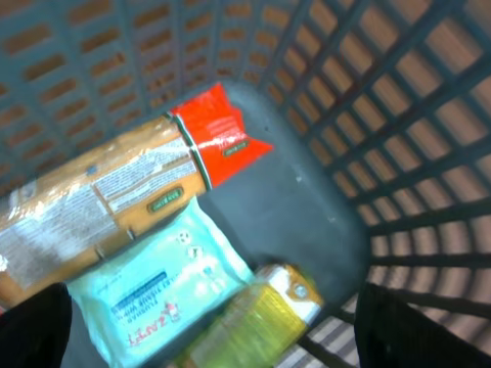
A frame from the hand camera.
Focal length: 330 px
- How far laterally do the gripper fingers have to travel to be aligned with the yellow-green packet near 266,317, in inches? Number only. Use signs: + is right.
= +1.6
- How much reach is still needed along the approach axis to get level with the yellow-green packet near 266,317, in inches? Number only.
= 3.8
